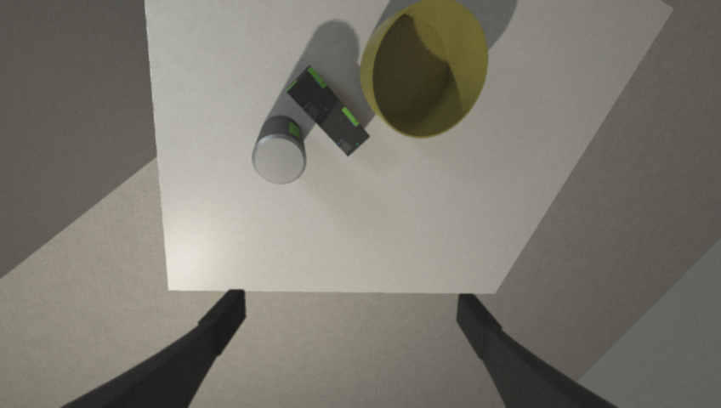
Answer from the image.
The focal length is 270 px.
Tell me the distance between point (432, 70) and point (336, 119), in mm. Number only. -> 183
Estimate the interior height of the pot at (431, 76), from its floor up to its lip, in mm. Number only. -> 92
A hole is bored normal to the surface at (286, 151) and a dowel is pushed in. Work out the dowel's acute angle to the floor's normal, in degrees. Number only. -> 0
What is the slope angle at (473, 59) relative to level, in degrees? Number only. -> 88
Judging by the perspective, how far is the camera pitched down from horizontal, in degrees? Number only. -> 58
